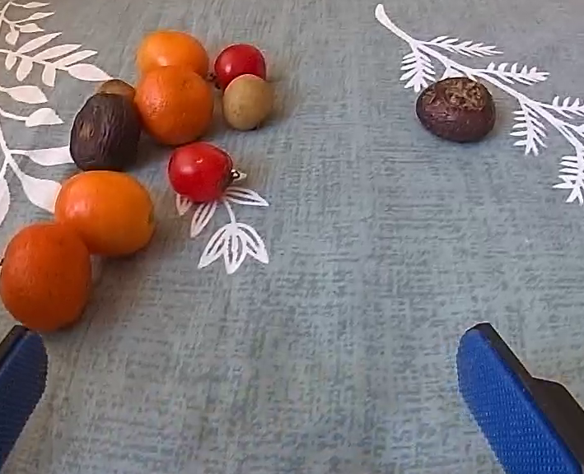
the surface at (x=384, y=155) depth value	24 cm
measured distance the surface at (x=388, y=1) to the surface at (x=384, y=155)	17 cm
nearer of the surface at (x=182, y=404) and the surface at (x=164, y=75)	the surface at (x=182, y=404)
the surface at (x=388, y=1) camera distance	34 cm
